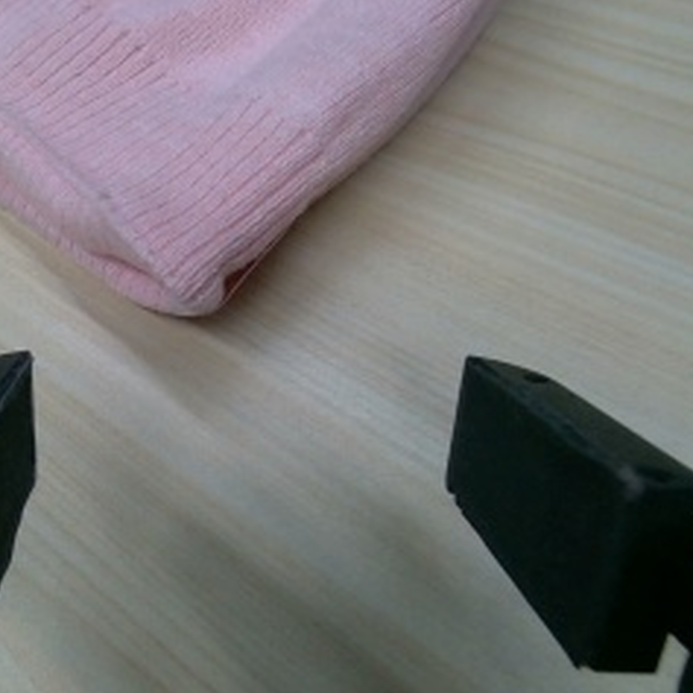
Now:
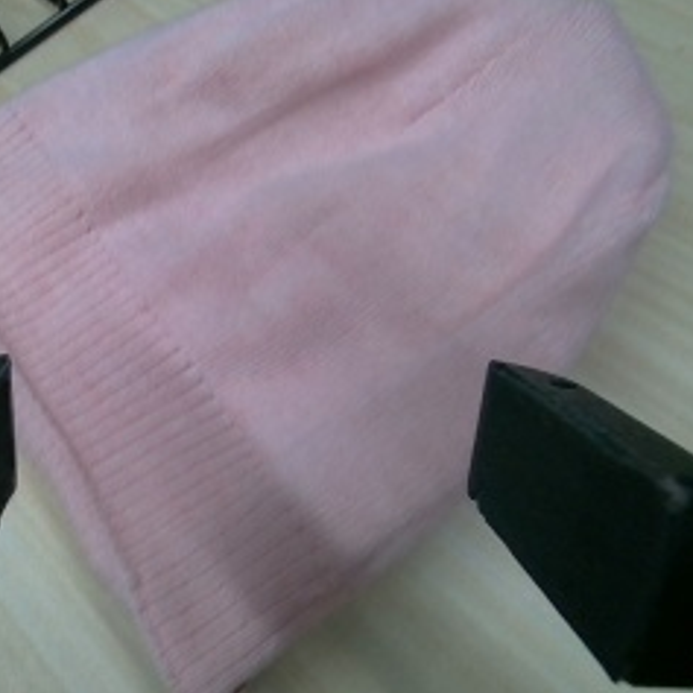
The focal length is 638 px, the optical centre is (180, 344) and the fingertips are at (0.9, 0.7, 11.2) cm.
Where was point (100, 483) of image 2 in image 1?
[62, 147]
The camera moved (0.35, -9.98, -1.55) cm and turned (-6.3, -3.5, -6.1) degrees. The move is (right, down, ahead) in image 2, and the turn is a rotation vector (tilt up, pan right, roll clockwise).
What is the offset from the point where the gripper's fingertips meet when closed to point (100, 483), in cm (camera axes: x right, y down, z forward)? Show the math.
In image 1: (62, 147)
Lens distortion: small
With the camera's turn undone = (62, 147) rotated by (6.3, 3.5, 6.1) degrees = (124, 59)
Parallax in y = 59 - 483 = -424 px
Pixels from centre = 59 - 344 = -285 px
Depth = (focal length · move down - pixels from centre · move ahead) / parallax = (638 · (-9.98) - (-285) · (-1.55)) / (-424) = (-6367.24 - 441.75) / (-424) = -6808.99 / (-424) = 16.1 cm
Right of the camera = (x - centre x) · depth / focal length = (100 - 180) · 16.1 / 638 = -2.0 cm
Down from the camera = (y - centre y) · depth / focal length = (483 - 344) · 16.1 / 638 = 3.5 cm
From the fingertips = (right, down, depth) - fingertips = (-2.0, 3.5, 16.1) - (0.9, 0.7, 11.2) = (-2.9, 2.8, 4.9) cm
Between the fingers? no
